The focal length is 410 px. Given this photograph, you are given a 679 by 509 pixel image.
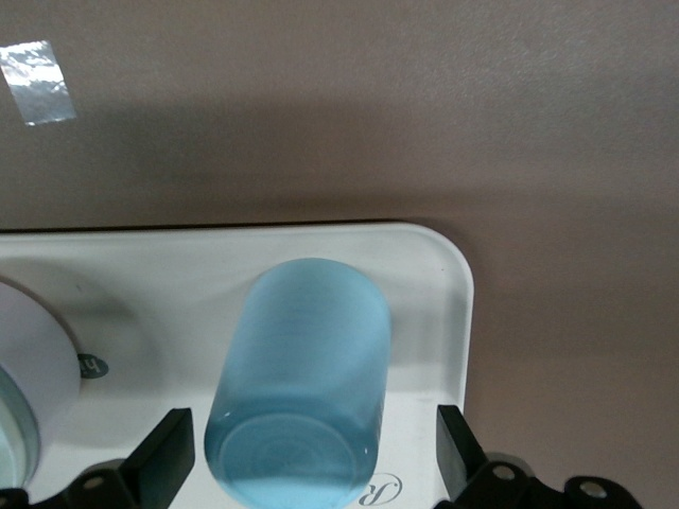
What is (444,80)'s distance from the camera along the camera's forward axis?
6.54 inches

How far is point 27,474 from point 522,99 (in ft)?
0.86

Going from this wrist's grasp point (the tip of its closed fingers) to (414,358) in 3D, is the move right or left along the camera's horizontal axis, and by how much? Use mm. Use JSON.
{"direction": "right", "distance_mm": 47}

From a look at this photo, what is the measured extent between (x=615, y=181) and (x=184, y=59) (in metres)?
0.19

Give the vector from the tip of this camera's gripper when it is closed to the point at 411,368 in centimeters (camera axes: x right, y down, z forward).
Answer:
(4.6, -0.5, 5.1)

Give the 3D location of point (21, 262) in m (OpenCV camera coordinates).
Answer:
(-0.155, 0.002, 0.197)

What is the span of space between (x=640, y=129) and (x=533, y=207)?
0.170 feet

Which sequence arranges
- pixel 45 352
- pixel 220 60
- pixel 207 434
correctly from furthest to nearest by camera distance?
pixel 45 352 → pixel 220 60 → pixel 207 434

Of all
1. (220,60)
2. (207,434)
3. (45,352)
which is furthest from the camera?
(45,352)

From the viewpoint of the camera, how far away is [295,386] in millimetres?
123

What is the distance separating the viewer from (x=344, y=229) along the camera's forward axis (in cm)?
18.7

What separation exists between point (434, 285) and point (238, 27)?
5.50 inches

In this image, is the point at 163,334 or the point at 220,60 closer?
the point at 220,60

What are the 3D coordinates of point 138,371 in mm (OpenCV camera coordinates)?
(-110, 60, 219)

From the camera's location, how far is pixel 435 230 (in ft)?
0.62

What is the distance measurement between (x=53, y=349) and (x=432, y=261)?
184 millimetres

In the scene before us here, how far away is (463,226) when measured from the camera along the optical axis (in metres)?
0.19

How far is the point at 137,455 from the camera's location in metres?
0.12

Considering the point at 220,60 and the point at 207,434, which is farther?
the point at 220,60

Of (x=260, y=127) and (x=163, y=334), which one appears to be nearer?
(x=260, y=127)

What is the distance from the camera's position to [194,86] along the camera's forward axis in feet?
0.56

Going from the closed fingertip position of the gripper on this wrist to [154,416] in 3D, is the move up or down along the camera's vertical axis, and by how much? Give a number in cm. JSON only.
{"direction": "down", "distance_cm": 2.7}

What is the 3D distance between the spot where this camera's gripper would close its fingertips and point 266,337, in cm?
4.2

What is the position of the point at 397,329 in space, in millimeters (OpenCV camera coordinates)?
(27, 35, 207)

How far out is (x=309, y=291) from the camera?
171 mm

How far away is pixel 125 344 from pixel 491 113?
20.9 centimetres

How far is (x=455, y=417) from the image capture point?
0.450ft
